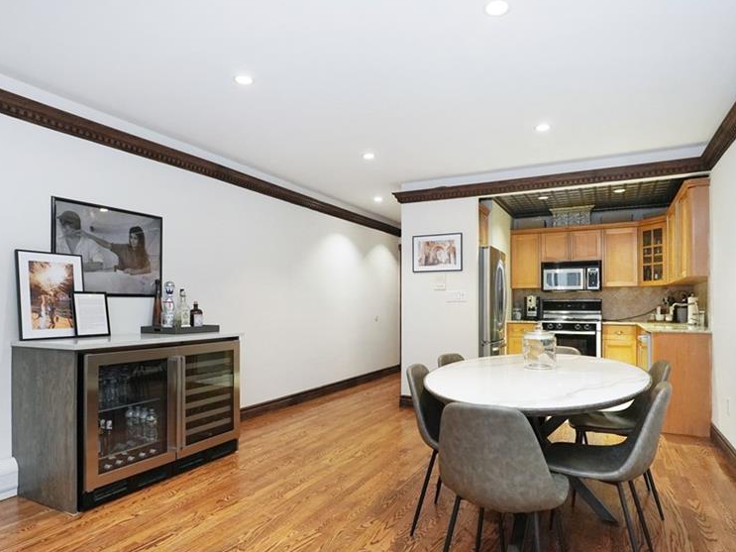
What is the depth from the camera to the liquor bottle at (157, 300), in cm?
332.1
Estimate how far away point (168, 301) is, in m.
3.29
